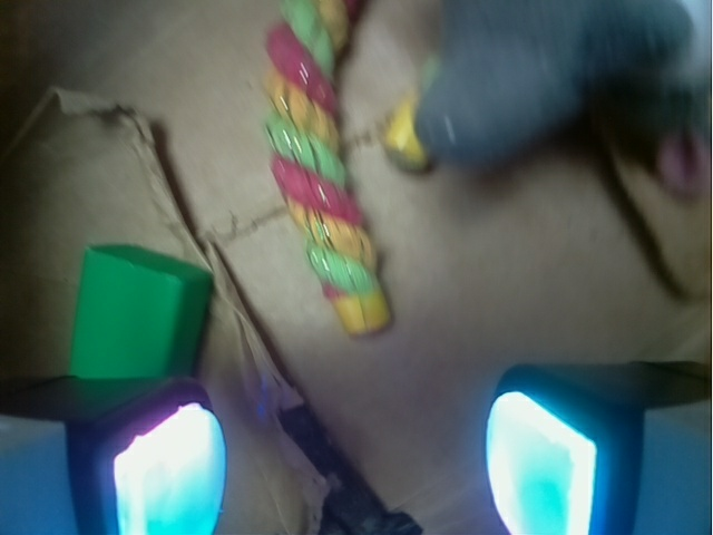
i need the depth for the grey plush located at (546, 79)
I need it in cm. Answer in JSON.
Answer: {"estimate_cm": 5.7}
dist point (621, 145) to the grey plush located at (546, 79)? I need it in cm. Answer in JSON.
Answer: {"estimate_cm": 4.5}
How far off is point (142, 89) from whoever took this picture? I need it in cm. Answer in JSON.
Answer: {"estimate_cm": 10.5}
